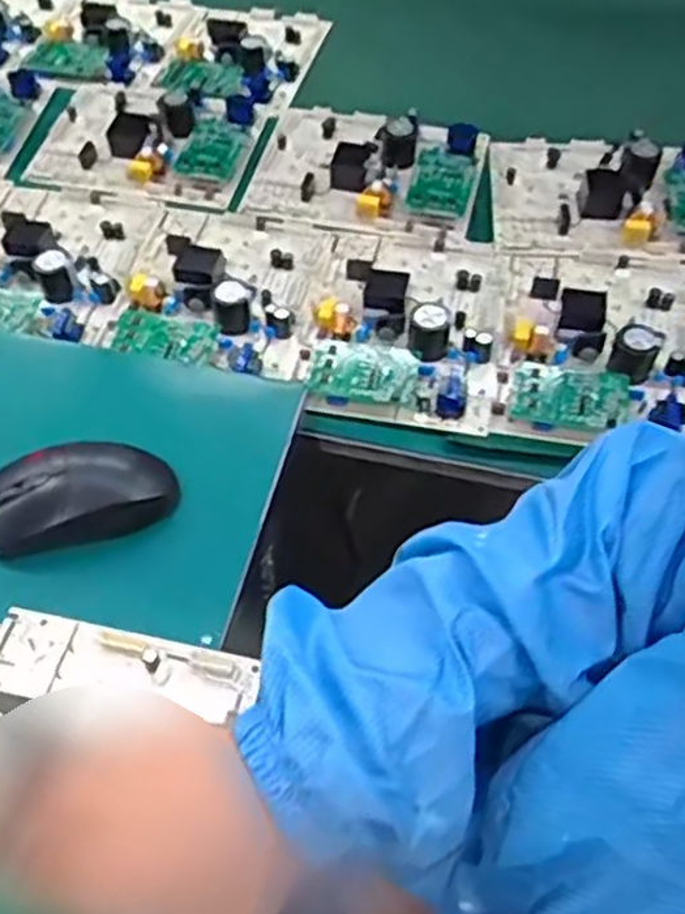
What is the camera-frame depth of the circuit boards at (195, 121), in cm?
79.3
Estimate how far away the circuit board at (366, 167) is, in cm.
70.8
